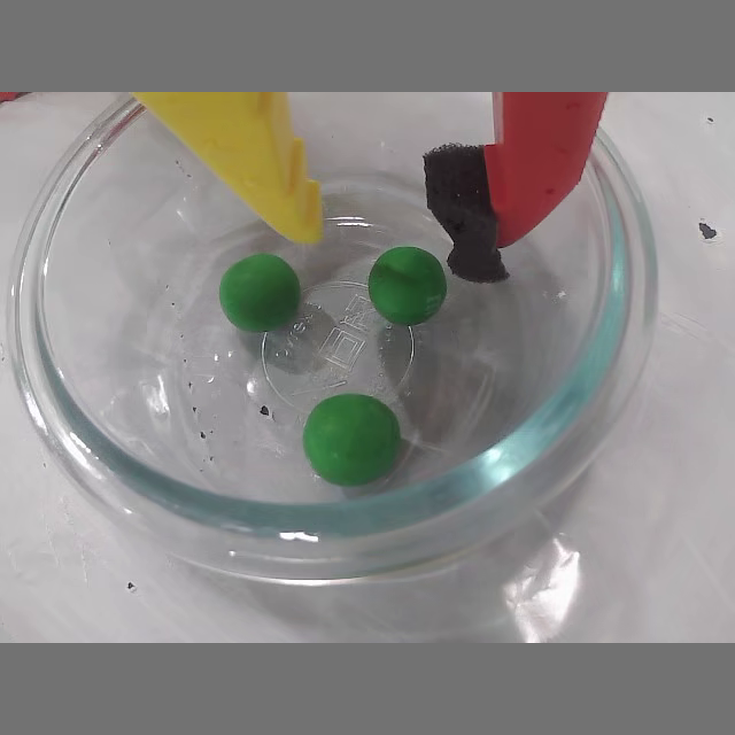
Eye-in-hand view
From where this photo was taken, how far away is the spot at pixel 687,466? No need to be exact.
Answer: Roughly 11 centimeters.
